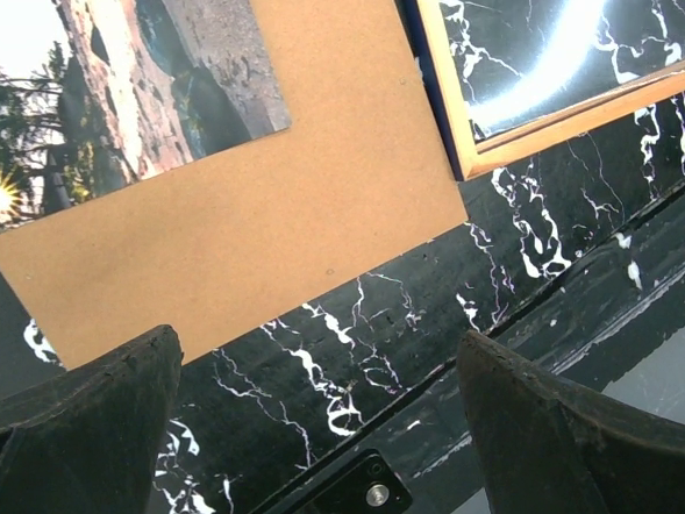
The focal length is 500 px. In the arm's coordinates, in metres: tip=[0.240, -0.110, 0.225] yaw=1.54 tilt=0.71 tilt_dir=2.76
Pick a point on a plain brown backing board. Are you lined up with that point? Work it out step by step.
Plain brown backing board: at (201, 251)
Where the gripper would land, going straight down: (235, 240)
Error right in the picture ~ -0.024 m
Error up in the picture ~ -0.007 m
Picture right, in the arm's axes = (cos(yaw), sin(yaw)) = (cos(1.54), sin(1.54)) = (0.031, 1.000)
Picture up, in the arm's axes = (-sin(yaw), cos(yaw)) = (-1.000, 0.031)
Move = error right * picture right + error up * picture up = -0.024 * (0.031, 1.000) + (-0.007) * (-1.000, 0.031) = (0.006, -0.024) m
New position = tip + move = (0.240, -0.110) + (0.006, -0.024) = (0.246, -0.134) m
Distance to move = sqrt(0.006**2 + (-0.024)**2) = 0.025 m
Lined up (within 0.02 m)? 0.025 >= 0.02, so no
